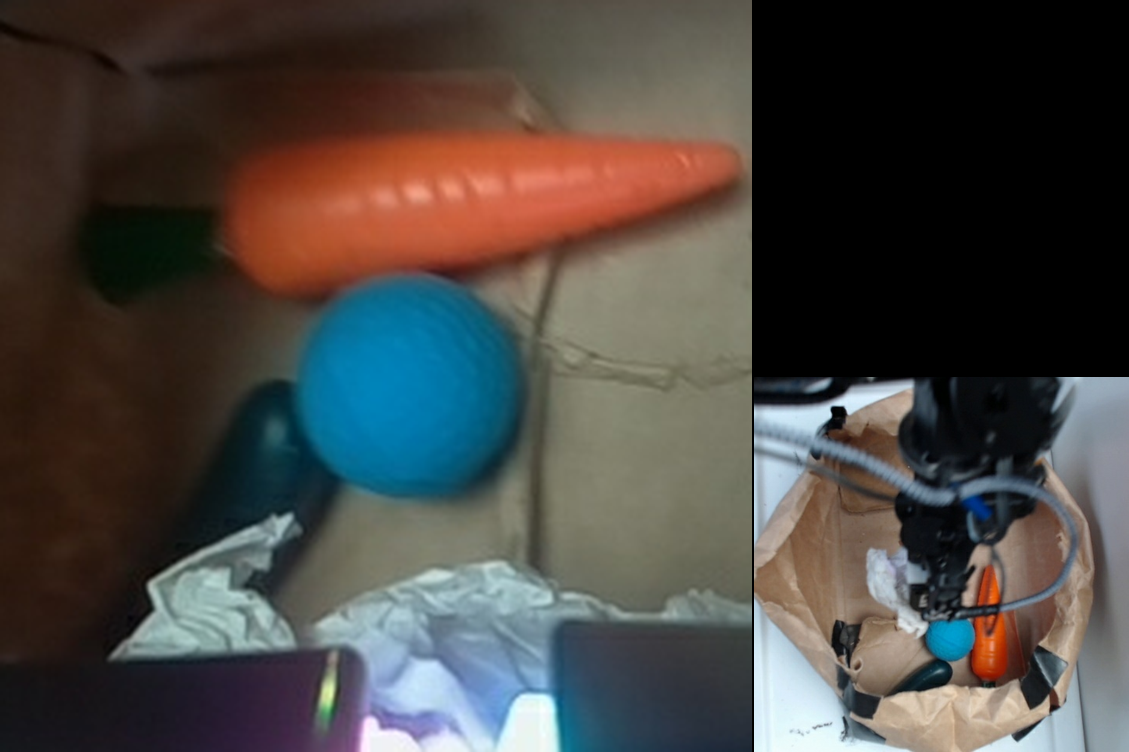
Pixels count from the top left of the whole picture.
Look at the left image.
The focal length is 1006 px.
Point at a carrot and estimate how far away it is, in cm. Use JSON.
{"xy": [480, 207], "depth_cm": 17.6}
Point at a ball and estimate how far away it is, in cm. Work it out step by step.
Location: (411, 386)
Edge pixels: (295, 388), (526, 388)
Apparent size = 526 - 295 = 231 px
Actual size: about 4.0 cm
Distance from the camera = focal length * actual size / apparent size = 1006 * 4.0 / 231 = 17.4 cm
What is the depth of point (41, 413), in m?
0.208
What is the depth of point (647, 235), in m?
0.190
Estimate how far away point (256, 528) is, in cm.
19.7
